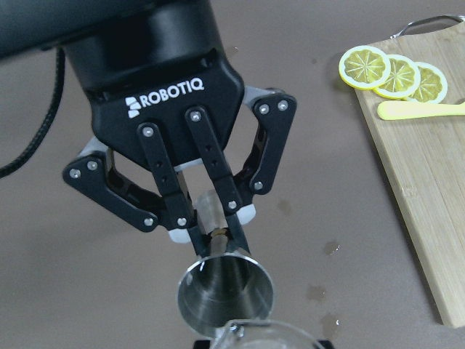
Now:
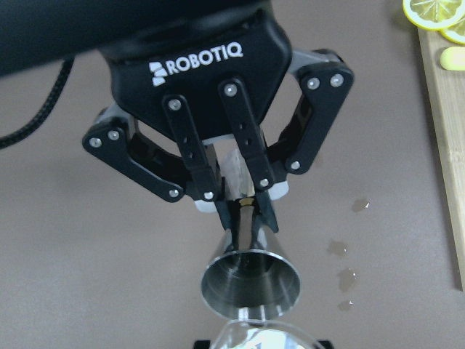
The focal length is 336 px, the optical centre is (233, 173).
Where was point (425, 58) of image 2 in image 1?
[365, 112]
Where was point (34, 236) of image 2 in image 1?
[3, 314]
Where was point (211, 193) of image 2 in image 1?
[184, 219]
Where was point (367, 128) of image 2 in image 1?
[326, 175]
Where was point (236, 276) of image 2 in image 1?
[212, 299]
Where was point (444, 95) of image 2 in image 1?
[386, 141]
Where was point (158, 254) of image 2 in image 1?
[135, 320]
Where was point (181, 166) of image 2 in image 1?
[155, 198]
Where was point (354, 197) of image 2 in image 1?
[324, 240]
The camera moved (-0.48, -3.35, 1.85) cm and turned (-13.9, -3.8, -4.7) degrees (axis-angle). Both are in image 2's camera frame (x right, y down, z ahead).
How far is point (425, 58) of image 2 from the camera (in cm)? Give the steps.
Match in image 1: (365, 112)
Lens distortion: small
With the camera's turn undone = (365, 112) rotated by (13.9, 3.8, 4.7) degrees = (411, 32)
Shift in y = 32 - 58 = -26 px
Pixels from centre = 32 - 173 = -141 px
Depth = (focal length * move down - pixels from centre * move ahead) / shift = (336 * (-3.35) - (-141) * 1.85) / (-26) = (-1125.6 - (-260.85)) / (-26) = -864.75 / (-26) = 33.3 cm
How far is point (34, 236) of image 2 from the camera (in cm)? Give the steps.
Match in image 1: (3, 314)
Lens distortion: small
With the camera's turn undone = (3, 314) rotated by (13.9, 3.8, 4.7) degrees = (40, 206)
Shift in y = 206 - 236 = -30 px
Pixels from centre = 206 - 173 = 33 px
Depth = (focal length * move down - pixels from centre * move ahead) / shift = (336 * (-3.35) - 33 * 1.85) / (-30) = (-1125.6 - 61.05) / (-30) = -1186.65 / (-30) = 39.6 cm
